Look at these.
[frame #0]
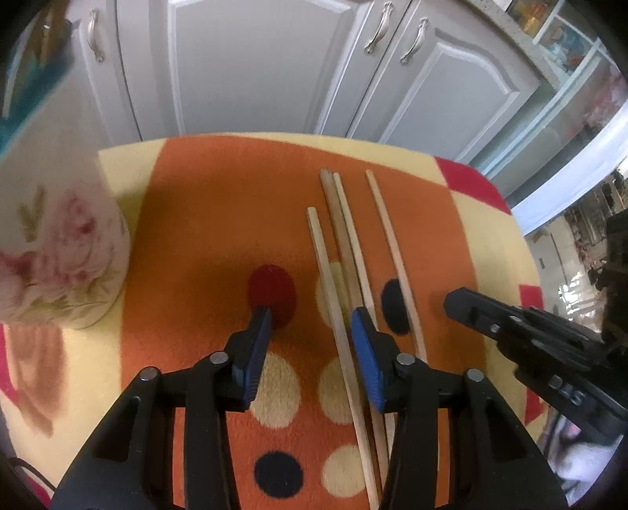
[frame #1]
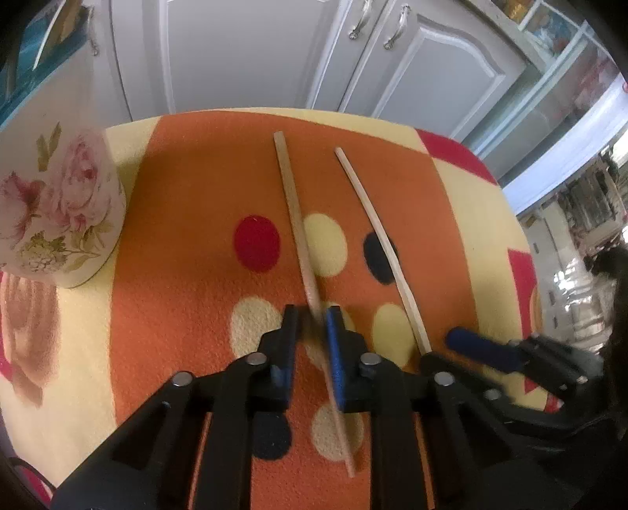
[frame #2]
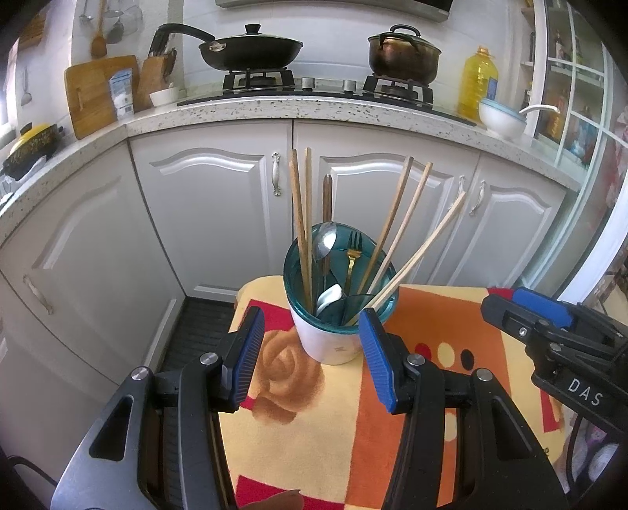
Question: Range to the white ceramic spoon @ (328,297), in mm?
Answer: 214mm

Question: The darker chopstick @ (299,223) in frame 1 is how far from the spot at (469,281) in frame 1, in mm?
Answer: 147mm

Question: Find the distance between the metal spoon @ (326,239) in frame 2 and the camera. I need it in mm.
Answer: 243mm

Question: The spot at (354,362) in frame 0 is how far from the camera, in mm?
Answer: 126mm

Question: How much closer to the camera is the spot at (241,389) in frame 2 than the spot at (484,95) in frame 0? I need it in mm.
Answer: 284mm

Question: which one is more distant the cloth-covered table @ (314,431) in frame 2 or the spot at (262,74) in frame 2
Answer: the spot at (262,74) in frame 2

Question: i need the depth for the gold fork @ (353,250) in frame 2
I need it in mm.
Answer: 284mm

